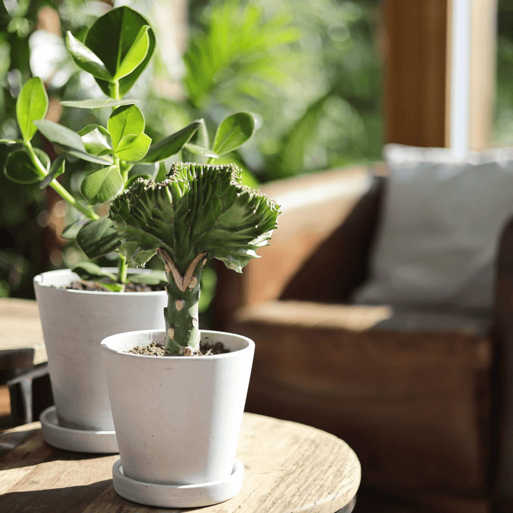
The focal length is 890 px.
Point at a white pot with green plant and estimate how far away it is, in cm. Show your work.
Pixel: (184, 380)
Opposite edges: (171, 506), (196, 165)
Apparent size = sqrt((196 - 171)**2 + (506 - 165)**2) = 342 px
Real size ~ 29.7 cm
Distance from the camera = focal length * real size / apparent size = 890 * 29.7 / 342 = 77.3 cm
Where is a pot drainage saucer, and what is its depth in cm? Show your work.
Pixel: (178, 490)
Opposite edges: (115, 489), (242, 487)
Apparent size = sqrt((242 - 115)**2 + (489 - 487)**2) = 127 px
Real size ~ 11.0 cm
Distance from the camera = focal length * real size / apparent size = 890 * 11.0 / 127 = 77.1 cm
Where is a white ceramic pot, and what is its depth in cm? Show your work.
Pixel: (83, 344)
Opposite edges: (69, 449), (109, 269)
Apparent size = sqrt((109 - 69)**2 + (449 - 269)**2) = 184 px
Real size ~ 18.5 cm
Distance from the camera = focal length * real size / apparent size = 890 * 18.5 / 184 = 89.5 cm
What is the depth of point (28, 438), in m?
0.947
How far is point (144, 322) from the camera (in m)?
0.896
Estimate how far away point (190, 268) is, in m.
0.794
